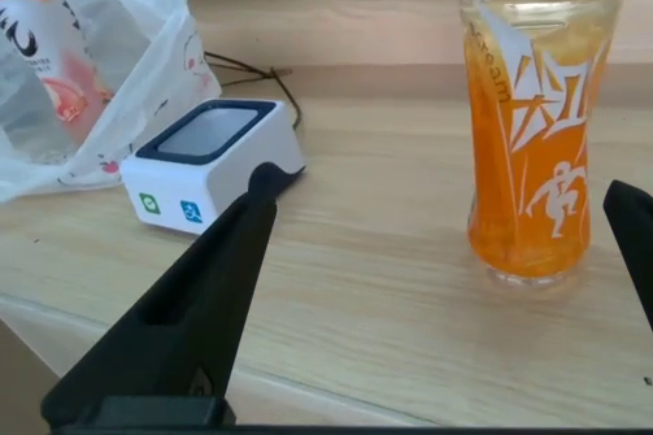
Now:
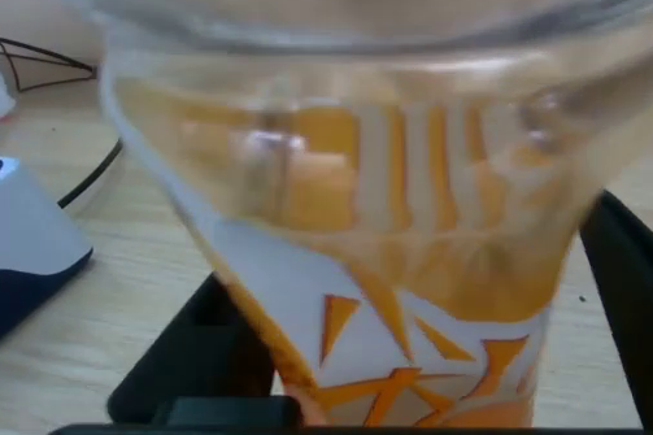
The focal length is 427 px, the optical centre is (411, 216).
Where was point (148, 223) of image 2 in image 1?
[333, 156]
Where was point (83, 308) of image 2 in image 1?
[307, 194]
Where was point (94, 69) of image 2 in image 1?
[266, 72]
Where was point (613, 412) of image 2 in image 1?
hidden
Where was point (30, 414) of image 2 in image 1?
[296, 236]
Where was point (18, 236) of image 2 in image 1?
[280, 146]
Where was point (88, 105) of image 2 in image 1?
[270, 94]
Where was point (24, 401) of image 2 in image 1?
[290, 231]
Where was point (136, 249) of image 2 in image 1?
[330, 168]
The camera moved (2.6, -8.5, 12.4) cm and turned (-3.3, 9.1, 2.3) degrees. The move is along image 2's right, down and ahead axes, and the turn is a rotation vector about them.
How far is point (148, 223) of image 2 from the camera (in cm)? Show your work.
Same point in image 1: (333, 156)
Lens distortion: small
Corrected for the turn = (333, 156) rotated by (3.3, -9.1, -2.3) degrees = (256, 132)
Disparity in x = 256 − 148 = 108 px
Pixels from centre = 256 − 411 = -155 px
Depth = (focal length × move right − pixels from centre × move ahead) ÷ disparity = (427 × 2.6 − (-155) × 12.4) ÷ 108 = (1110.2 − (-1922)) ÷ 108 = 3032.2 ÷ 108 = 28.1 cm
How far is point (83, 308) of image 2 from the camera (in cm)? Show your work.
Same point in image 1: (307, 194)
Lens distortion: small
Corrected for the turn = (307, 194) rotated by (3.3, -9.1, -2.3) degrees = (230, 173)
Disparity in x = 230 − 83 = 147 px
Pixels from centre = 230 − 411 = -181 px
Depth = (focal length × move right − pixels from centre × move ahead) ÷ disparity = (427 × 2.6 − (-181) × 12.4) ÷ 147 = (1110.2 − (-2244.4)) ÷ 147 = 3354.6 ÷ 147 = 22.8 cm
